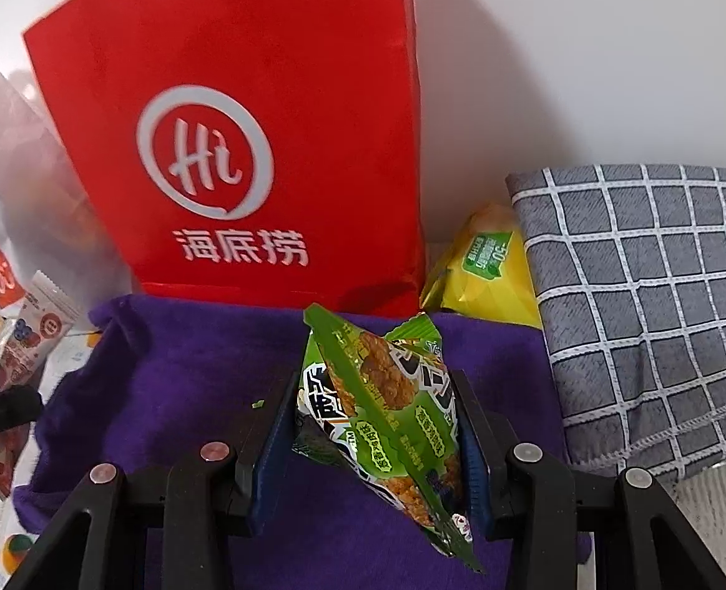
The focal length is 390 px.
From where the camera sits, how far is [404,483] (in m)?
0.076

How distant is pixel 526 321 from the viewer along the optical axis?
0.767 feet

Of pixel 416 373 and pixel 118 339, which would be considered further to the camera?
pixel 118 339

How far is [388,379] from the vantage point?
0.278ft

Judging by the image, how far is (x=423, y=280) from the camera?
0.265 meters

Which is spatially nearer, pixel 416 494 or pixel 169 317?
pixel 416 494

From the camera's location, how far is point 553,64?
0.759ft

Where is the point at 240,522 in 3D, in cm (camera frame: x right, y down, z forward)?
(-2.4, 4.5, 6.4)

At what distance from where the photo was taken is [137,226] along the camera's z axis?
0.231m

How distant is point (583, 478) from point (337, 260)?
0.599ft

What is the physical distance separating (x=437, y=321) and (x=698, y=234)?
0.749ft

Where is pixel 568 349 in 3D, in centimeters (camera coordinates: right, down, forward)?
(12.0, 3.3, 20.1)

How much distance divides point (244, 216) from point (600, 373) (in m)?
0.225

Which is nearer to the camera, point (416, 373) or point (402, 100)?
point (416, 373)

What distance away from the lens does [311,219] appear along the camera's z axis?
0.207m

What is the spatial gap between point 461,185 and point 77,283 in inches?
13.63

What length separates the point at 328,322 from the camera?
0.088 m

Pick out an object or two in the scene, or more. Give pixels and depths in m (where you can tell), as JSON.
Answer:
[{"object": "folded grey checked cloth", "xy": [670, 305], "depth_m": 0.207}, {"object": "purple cloth", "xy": [165, 393], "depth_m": 0.260}, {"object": "green triangular snack packet", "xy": [389, 418], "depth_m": 0.078}, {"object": "yellow packet", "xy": [483, 268], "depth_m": 0.251}, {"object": "red paper bag", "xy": [252, 118], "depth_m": 0.164}, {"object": "pink bar", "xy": [30, 337]}]
